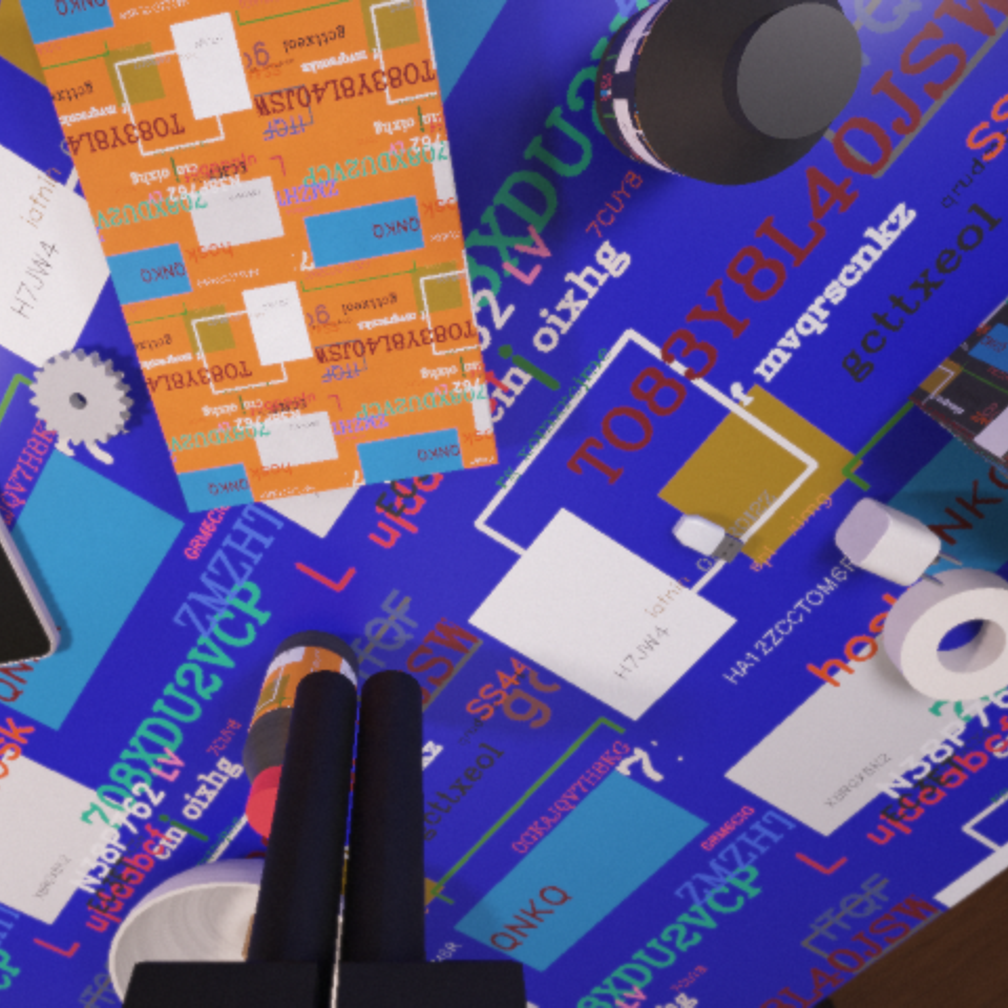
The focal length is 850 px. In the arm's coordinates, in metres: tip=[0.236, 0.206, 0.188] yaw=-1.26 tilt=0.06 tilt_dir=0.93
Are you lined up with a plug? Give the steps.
Plug: pixel (706, 538)
Where the gripper would land: (409, 362)
Gap right in the picture ≈ 0.140 m
Gap up in the picture ≈ -0.090 m
Picture right, in the arm's axes = (cos(yaw), sin(yaw)) = (cos(-1.26), sin(-1.26)) = (0.306, -0.952)
Picture up, in the arm's axes = (-sin(yaw), cos(yaw)) = (0.952, 0.306)
Move = gap right × picture right + gap up × picture up = 0.140 × (0.306, -0.952) + (-0.090) × (0.952, 0.306) = (-0.043, -0.161) m
Goal = tip + move = (0.236, 0.206) + (-0.043, -0.161) = (0.193, 0.045) m
Distance to move = √((-0.043)² + (-0.161)²) = 0.167 m
Lined up (within 0.02 m)? 0.167 ≥ 0.02, so no
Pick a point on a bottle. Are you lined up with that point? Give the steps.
Bottle: pixel (727, 85)
Where the gripper would land: (409, 362)
Gap right in the picture ≈ 0.086 m
Gap up in the picture ≈ 0.102 m
Picture right, in the arm's axes = (cos(yaw), sin(yaw)) = (cos(-1.26), sin(-1.26)) = (0.306, -0.952)
Picture up, in the arm's axes = (-sin(yaw), cos(yaw)) = (0.952, 0.306)
Move = gap right × picture right + gap up × picture up = 0.086 × (0.306, -0.952) + 0.102 × (0.952, 0.306) = (0.123, -0.051) m
Goal = tip + move = (0.236, 0.206) + (0.123, -0.051) = (0.359, 0.155) m
Distance to move = √(0.123² + (-0.051)²) = 0.133 m
Lined up (within 0.02 m)? 0.133 ≥ 0.02, so no
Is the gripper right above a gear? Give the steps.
Gear: pixel (66, 404)
Where the gripper would land: (409, 362)
Gap right in the picture ≈ -0.158 m
Gap up in the picture ≈ -0.026 m
Picture right, in the arm's axes = (cos(yaw), sin(yaw)) = (cos(-1.26), sin(-1.26)) = (0.306, -0.952)
Picture up, in the arm's axes = (-sin(yaw), cos(yaw)) = (0.952, 0.306)
Move = gap right × picture right + gap up × picture up = -0.158 × (0.306, -0.952) + (-0.026) × (0.952, 0.306) = (-0.073, 0.142) m
Goal = tip + move = (0.236, 0.206) + (-0.073, 0.142) = (0.163, 0.348) m
Distance to move = √((-0.073)² + 0.142²) = 0.160 m
Lined up (within 0.02 m)? 0.160 ≥ 0.02, so no
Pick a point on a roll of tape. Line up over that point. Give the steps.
Roll of tape: pixel (973, 660)
Where the gripper would land: (409, 362)
Gap right in the picture ≈ 0.281 m
Gap up in the picture ≈ -0.154 m
Picture right, in the arm's axes = (cos(yaw), sin(yaw)) = (cos(-1.26), sin(-1.26)) = (0.306, -0.952)
Picture up, in the arm's axes = (-sin(yaw), cos(yaw)) = (0.952, 0.306)
Move = gap right × picture right + gap up × picture up = 0.281 × (0.306, -0.952) + (-0.154) × (0.952, 0.306) = (-0.061, -0.315) m
Goal = tip + move = (0.236, 0.206) + (-0.061, -0.315) = (0.175, -0.109) m
Distance to move = √((-0.061)² + (-0.315)²) = 0.321 m
Lined up to begin with (within 0.02 m)? 0.321 ≥ 0.02, so no
